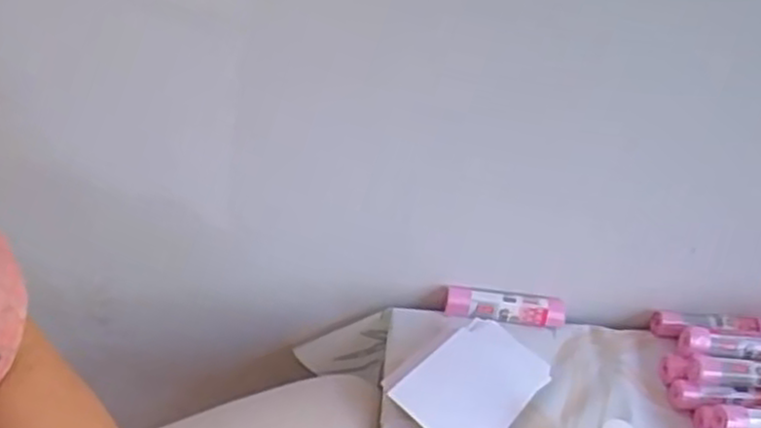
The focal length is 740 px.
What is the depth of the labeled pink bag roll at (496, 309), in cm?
76.7
